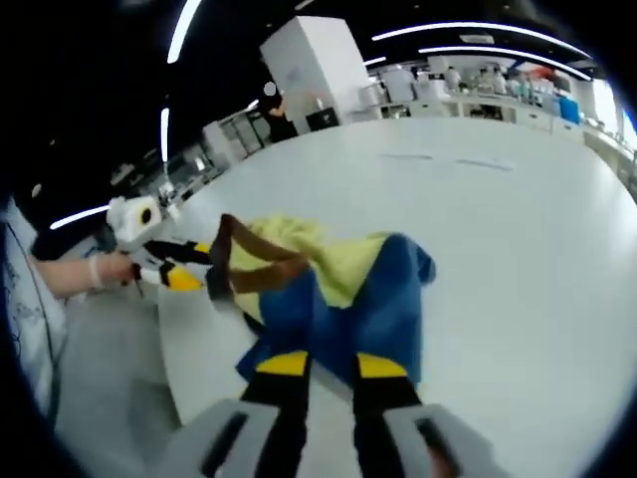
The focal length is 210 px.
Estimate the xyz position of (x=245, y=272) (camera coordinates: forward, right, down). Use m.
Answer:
(0.165, -0.069, 0.013)

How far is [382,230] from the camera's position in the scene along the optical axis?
23.7cm

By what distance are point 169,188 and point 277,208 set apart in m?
5.784

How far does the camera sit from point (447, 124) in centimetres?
52.9

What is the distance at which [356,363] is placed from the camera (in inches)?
3.87

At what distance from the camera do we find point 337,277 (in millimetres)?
171

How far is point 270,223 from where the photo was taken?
28.2cm

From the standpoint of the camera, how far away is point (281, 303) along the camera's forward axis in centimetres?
13.6

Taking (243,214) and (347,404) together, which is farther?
(243,214)

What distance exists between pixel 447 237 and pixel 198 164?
19.608 ft

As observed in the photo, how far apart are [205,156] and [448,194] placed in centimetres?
597.1

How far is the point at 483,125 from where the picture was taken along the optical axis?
46.0 cm

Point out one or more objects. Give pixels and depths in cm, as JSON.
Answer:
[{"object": "garment", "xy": [348, 300], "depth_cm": 16.7}]

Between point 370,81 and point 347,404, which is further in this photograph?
point 370,81

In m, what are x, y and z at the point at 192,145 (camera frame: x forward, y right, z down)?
(4.136, -3.626, -2.974)

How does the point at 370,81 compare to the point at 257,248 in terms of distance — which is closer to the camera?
the point at 257,248

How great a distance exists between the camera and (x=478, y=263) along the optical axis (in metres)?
0.155

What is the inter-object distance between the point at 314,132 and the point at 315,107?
1799 millimetres
